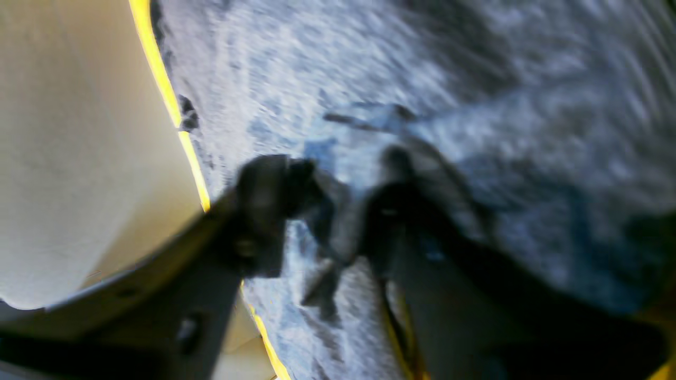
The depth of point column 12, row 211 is 0.480 m.
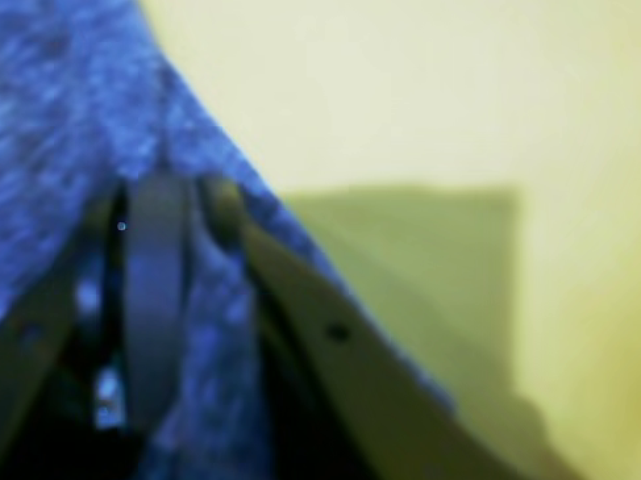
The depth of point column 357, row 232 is 0.122 m.
